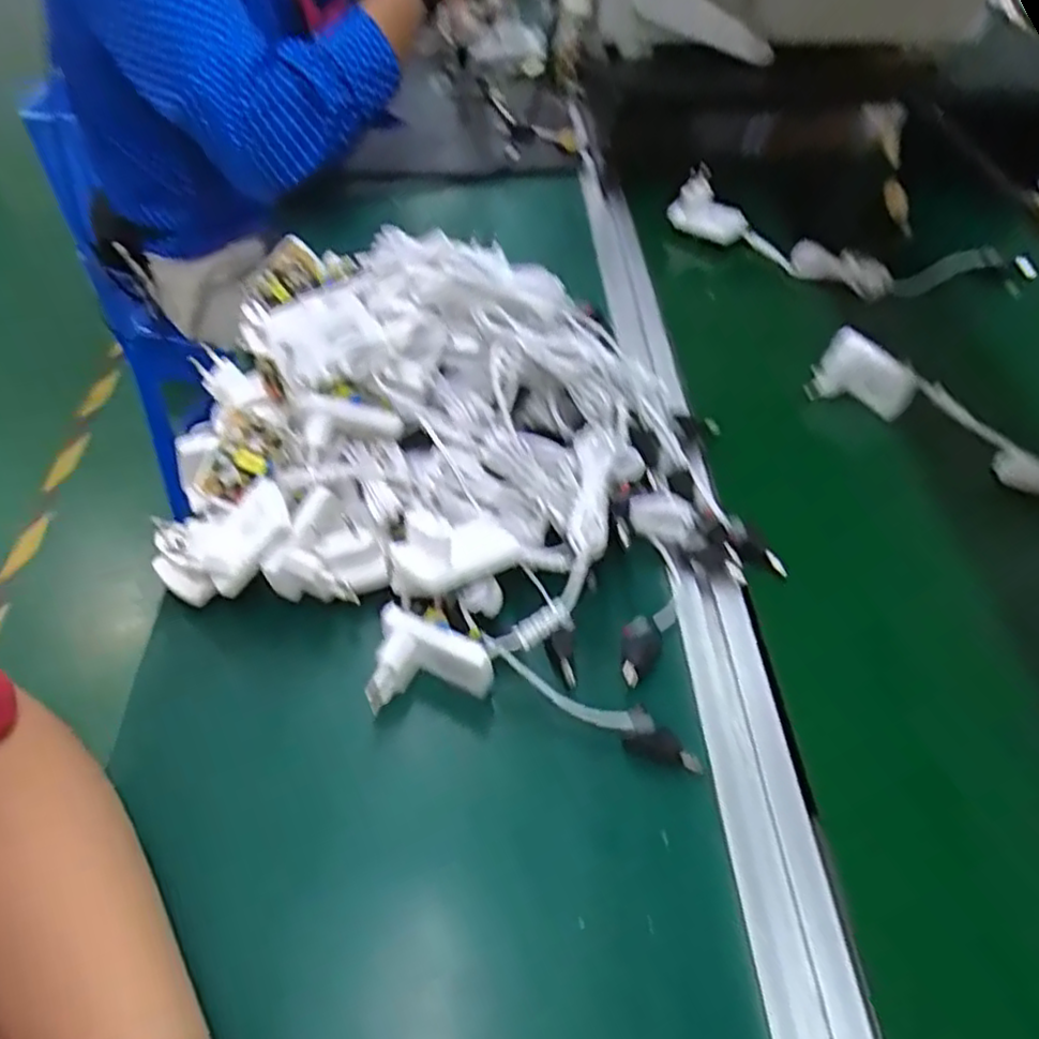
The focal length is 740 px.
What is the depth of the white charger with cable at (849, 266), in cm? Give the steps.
Edges: (686, 180), (1034, 280)
True size ≈ 32.1 cm
Apparent size = sqrt((1034 - 686)^2 + (280 - 180)^2) = 362 px
Distance = focal length * true size / apparent size = 740 * 32.1 / 362 = 65.6 cm
